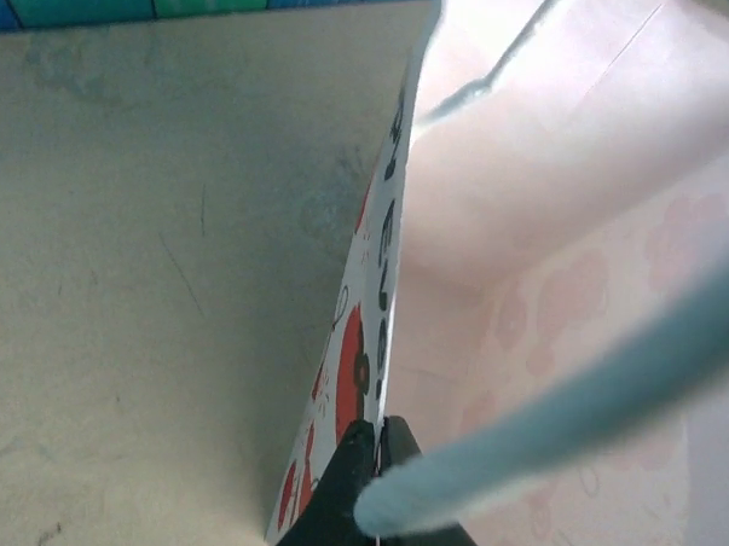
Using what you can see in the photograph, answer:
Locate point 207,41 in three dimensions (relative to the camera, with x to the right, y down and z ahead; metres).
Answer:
(-0.126, -0.186, 0.380)

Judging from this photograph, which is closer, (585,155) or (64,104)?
(585,155)

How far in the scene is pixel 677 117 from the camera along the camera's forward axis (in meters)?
0.217

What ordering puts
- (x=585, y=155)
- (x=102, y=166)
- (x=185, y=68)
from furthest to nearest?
(x=185, y=68) → (x=102, y=166) → (x=585, y=155)

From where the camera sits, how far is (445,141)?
0.253 metres

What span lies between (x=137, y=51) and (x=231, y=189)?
0.130m

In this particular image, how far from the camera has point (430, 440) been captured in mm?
329

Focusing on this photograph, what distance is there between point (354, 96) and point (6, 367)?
31.9cm

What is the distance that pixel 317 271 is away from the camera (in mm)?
356

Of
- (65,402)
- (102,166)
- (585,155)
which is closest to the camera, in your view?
(585,155)

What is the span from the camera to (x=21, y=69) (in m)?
0.334

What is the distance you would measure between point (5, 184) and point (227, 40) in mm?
195

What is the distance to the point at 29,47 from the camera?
34.0cm

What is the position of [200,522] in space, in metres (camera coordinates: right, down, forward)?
(-0.103, 0.156, 0.292)

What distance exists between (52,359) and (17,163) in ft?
0.441

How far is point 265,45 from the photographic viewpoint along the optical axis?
1.295ft

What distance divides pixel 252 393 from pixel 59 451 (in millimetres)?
116

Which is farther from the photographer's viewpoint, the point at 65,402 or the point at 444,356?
the point at 444,356

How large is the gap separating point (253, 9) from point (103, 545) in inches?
16.50

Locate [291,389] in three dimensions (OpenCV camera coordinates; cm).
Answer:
(-5.0, 8.1, 32.8)

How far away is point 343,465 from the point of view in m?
0.072

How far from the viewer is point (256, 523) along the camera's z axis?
0.300 meters
